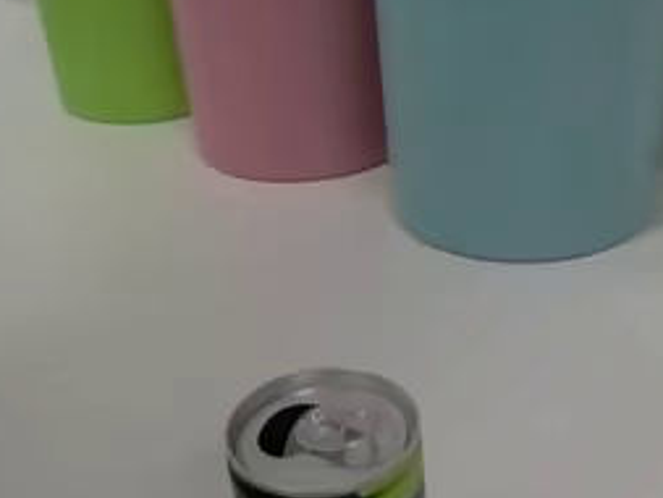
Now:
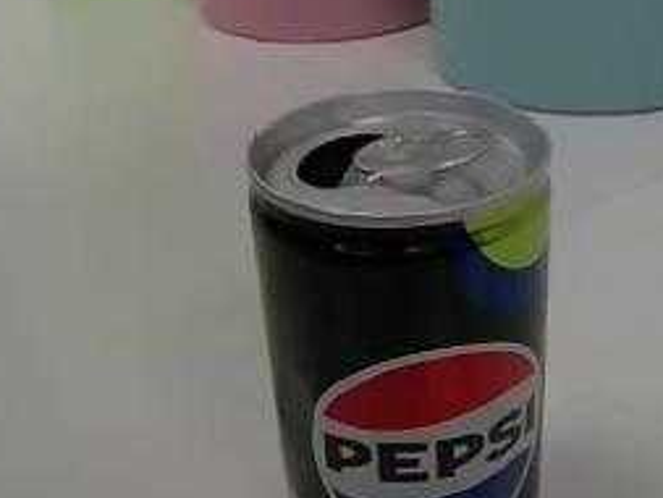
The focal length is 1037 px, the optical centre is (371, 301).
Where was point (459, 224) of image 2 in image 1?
[356, 494]
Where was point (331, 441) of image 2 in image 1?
out of view
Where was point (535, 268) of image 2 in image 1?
out of view
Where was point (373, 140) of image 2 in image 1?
[307, 410]
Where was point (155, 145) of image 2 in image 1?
[161, 293]
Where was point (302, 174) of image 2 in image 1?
[261, 442]
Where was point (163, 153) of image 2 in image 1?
[167, 301]
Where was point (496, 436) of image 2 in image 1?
out of view
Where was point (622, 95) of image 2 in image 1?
[543, 248]
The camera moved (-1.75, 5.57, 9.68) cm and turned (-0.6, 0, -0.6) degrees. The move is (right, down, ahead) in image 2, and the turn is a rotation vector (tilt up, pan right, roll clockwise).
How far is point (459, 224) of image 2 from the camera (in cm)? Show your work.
Same point in image 1: (356, 494)
Lens distortion: small
With the camera's turn undone = (356, 494) rotated by (0.6, 0, 0.6) degrees = (354, 483)
Parallax in y = 483 - 224 = 259 px
Pixels from centre = 483 - 301 = 182 px
Depth = (focal length · move down - pixels from centre · move ahead) / parallax = (1037 · 5.57 - 182 · 9.68) / 259 = (5776.09 - 1761.76) / 259 = 4014.33 / 259 = 15.5 cm
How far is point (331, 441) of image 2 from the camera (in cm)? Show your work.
Same point in image 1: out of view, so can't triangulate
Depth by eye ≈ 18.0 cm
